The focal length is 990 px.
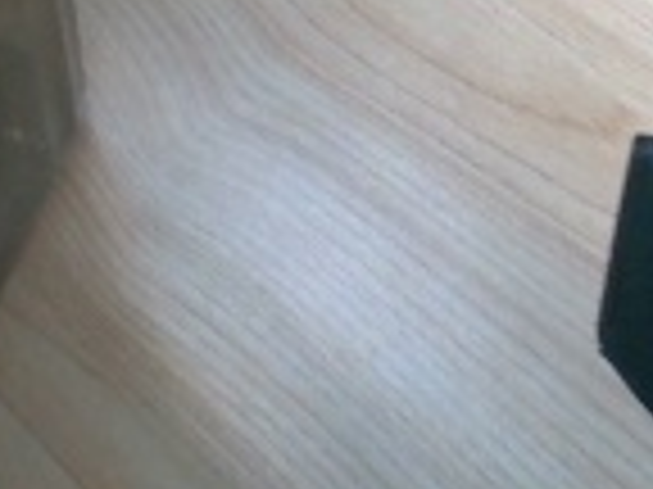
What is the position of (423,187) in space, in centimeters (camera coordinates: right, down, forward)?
(1.5, -1.0, 16.7)

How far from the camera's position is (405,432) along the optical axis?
14.7 centimetres

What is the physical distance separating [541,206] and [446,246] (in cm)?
1.7

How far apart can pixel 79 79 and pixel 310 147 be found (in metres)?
0.043

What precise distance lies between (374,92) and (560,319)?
0.051m

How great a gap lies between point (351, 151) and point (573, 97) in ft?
0.131

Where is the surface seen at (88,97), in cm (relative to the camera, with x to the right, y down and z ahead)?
(-4.4, -2.7, 17.5)

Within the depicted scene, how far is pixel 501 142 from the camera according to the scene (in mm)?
172

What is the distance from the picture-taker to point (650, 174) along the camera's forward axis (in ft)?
0.325

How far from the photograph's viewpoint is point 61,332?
15.2 cm

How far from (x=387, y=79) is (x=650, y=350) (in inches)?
3.54

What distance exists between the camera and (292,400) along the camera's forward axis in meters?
0.148

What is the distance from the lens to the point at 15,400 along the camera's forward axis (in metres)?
0.147

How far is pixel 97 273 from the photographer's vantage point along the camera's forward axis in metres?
0.158

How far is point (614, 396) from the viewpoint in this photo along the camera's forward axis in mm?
150

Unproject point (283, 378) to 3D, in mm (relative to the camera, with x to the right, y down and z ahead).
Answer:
(-7, 20, 150)

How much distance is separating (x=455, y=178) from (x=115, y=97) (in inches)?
2.43

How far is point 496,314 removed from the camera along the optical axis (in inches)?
6.15
